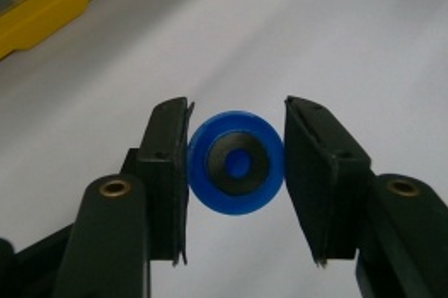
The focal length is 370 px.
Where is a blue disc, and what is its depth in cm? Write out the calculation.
Position in the image: (235, 155)
Endpoints: (235, 111), (235, 213)
Size in pixels = 213 − 111 = 102 px
Real size ≈ 2.6 cm
Distance from the camera = focal length × real size / size in pixels = 370 × 2.6 / 102 = 9.4 cm
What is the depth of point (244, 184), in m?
0.094
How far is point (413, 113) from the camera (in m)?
0.241
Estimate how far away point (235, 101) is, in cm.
23.7
